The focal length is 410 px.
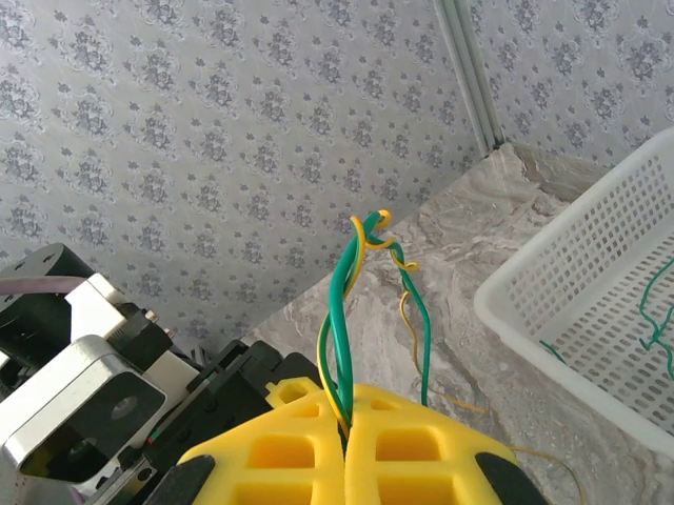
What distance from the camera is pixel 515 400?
445 mm

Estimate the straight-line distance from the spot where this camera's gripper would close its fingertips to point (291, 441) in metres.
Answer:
0.024

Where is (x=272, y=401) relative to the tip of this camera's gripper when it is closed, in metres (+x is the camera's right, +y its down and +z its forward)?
(-0.030, 0.030, 0.087)

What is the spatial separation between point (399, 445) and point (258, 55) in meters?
0.664

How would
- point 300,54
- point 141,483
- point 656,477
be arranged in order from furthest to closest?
1. point 300,54
2. point 656,477
3. point 141,483

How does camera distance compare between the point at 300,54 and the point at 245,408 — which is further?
the point at 300,54

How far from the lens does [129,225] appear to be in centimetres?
65.7

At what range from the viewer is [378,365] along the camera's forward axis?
565 millimetres

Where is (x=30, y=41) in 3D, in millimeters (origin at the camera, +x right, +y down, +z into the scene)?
(-392, -269, 519)

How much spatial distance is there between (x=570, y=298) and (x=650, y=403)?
13.3 cm

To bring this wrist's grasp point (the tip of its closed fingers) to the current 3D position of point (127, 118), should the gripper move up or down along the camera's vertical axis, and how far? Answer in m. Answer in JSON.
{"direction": "up", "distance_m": 0.232}

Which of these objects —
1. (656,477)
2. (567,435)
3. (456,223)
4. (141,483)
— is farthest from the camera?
(456,223)

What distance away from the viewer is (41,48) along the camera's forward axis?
52.6cm

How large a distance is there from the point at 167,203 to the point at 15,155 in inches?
8.11

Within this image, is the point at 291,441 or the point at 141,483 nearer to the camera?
the point at 291,441

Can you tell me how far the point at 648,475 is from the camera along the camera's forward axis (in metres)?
0.349

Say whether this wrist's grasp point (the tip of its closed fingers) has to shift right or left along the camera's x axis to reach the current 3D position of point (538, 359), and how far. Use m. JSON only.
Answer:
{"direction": "right", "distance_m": 0.173}

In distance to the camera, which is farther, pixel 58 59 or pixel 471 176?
pixel 471 176

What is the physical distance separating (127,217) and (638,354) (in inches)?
27.60

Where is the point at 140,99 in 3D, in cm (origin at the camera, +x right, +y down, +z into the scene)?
(-28.7, -22.3, 59.1)

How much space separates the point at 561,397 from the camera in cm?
42.4

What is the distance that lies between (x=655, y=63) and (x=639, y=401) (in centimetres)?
39.3

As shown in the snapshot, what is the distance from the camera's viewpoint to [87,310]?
0.523ft

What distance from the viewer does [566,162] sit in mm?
678

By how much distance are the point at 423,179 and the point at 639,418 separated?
2.028ft

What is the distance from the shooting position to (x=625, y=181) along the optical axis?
46.4 cm

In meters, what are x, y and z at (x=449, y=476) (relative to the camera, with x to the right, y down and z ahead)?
(0.016, 0.032, 0.059)
